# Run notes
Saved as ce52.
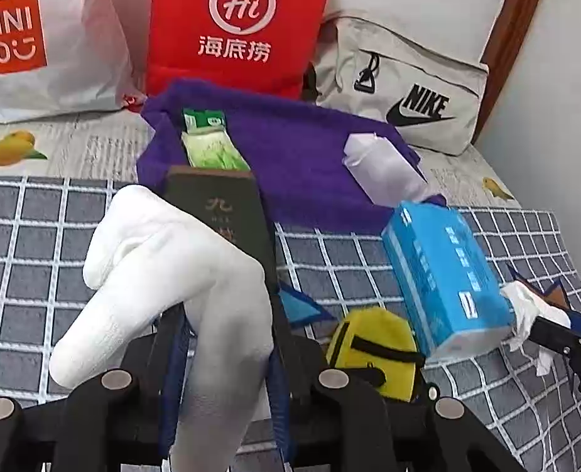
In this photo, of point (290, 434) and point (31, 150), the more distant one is point (31, 150).
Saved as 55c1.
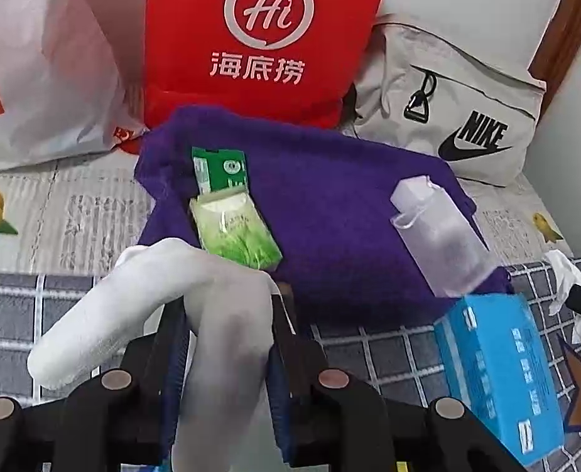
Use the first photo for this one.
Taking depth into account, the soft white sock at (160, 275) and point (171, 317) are 1.2 cm apart.
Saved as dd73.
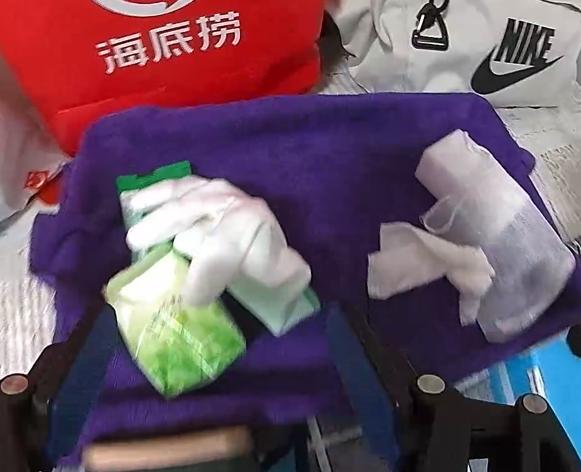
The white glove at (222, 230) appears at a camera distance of 18.8 cm.
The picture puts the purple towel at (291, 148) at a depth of 28.8 cm.
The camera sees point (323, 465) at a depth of 19.3 cm.
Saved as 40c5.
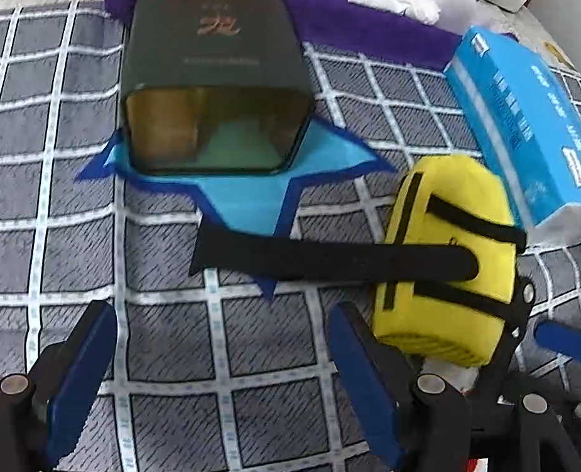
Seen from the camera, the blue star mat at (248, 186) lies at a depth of 19.2 cm.
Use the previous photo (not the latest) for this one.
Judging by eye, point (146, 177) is 26.2 cm from the camera.
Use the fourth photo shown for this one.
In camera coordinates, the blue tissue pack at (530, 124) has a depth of 20.1 cm.
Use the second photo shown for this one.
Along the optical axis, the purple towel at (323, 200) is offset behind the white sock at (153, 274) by 29.4 cm.
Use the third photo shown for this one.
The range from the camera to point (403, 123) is 29.2 cm.
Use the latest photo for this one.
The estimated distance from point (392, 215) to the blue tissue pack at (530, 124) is 11.6 cm.
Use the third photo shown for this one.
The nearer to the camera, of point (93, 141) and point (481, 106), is point (93, 141).
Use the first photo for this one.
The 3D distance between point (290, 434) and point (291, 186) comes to 37.2 cm.
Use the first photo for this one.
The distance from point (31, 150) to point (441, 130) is 60.8 cm.
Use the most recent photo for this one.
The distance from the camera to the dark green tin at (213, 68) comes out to 13.9 cm.
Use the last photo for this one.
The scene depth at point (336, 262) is 17.3 cm.
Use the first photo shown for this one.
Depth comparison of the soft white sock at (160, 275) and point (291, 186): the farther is point (291, 186).
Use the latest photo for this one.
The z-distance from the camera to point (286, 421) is 14.6 cm.
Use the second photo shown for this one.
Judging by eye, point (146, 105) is 37.2 cm from the camera.
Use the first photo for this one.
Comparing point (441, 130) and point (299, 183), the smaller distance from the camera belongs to point (299, 183).
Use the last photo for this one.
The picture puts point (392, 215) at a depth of 19.2 cm.
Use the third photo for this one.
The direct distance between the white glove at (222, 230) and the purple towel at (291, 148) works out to 12.3 cm.
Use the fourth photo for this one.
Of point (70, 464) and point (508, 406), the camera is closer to point (508, 406).
